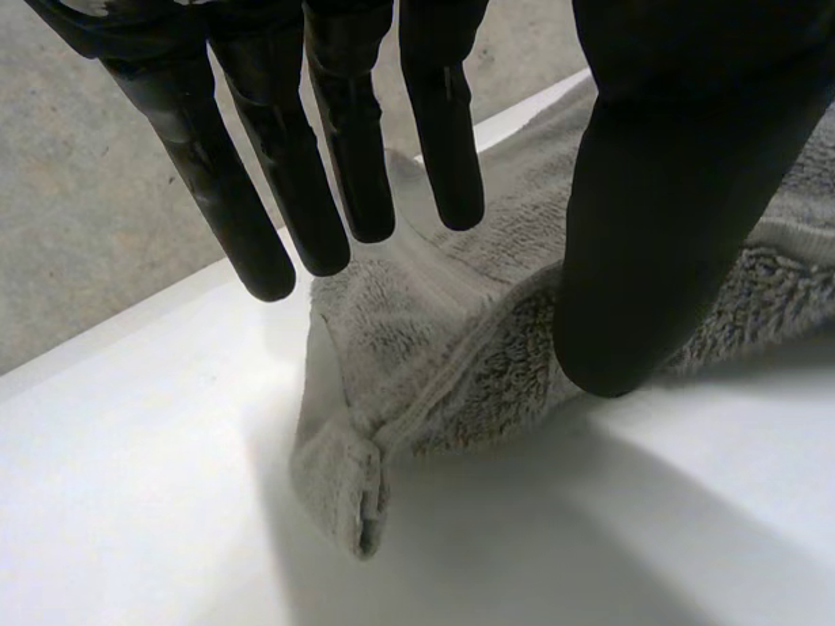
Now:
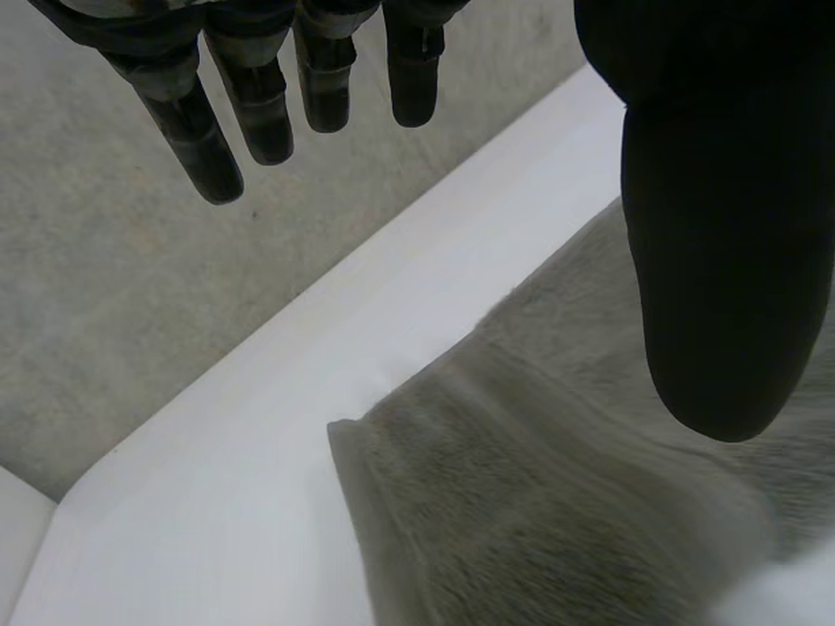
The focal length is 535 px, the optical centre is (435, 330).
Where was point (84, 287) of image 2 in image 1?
out of view
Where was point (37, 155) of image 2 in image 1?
out of view
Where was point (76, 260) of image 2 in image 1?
out of view
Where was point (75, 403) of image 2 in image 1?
out of view
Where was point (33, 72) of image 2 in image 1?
out of view
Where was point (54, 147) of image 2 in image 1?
out of view
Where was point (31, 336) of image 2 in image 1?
out of view
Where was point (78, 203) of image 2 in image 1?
out of view
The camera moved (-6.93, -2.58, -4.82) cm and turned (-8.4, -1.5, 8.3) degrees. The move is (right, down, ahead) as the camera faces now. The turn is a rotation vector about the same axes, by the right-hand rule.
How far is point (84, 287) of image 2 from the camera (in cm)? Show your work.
Match in image 1: out of view, so can't triangulate
Estimated depth ≈ 58.2 cm
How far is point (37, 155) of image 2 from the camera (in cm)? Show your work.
Match in image 1: out of view, so can't triangulate
Estimated depth ≈ 52.6 cm
